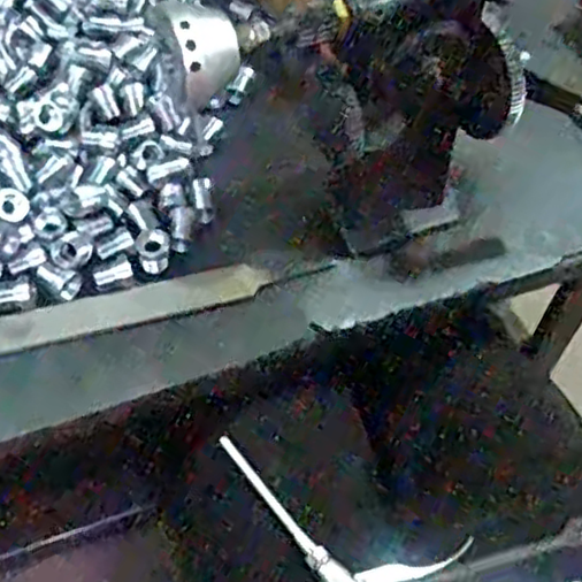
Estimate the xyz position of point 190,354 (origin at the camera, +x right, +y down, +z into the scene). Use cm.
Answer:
(-6.2, 3.8, 48.3)

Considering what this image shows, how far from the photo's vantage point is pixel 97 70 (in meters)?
0.546

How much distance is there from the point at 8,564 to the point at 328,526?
0.180m

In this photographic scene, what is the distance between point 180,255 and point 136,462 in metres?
0.128

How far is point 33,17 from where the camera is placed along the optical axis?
58.8cm

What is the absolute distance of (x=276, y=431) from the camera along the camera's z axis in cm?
48.8

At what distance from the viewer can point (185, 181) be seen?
1.684 ft

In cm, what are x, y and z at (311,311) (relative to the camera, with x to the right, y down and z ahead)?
(1.2, 1.2, 49.4)

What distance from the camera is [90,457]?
46.0 centimetres

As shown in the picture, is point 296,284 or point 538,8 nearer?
point 296,284

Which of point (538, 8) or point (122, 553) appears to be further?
point (538, 8)

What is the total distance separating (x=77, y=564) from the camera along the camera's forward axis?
438 mm

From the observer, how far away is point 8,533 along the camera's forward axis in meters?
0.433

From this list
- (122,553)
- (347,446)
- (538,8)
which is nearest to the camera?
(122,553)

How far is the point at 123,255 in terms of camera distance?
19.24 inches

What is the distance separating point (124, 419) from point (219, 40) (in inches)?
8.98

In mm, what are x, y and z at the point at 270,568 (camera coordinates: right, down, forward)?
(-12, 156, 463)

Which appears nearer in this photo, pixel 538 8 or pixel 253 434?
pixel 253 434

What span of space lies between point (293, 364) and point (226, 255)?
8.1 centimetres

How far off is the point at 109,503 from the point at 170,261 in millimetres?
148

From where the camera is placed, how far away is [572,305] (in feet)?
1.757

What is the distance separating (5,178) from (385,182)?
0.245 m

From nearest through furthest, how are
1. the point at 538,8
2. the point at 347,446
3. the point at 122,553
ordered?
the point at 122,553 < the point at 347,446 < the point at 538,8
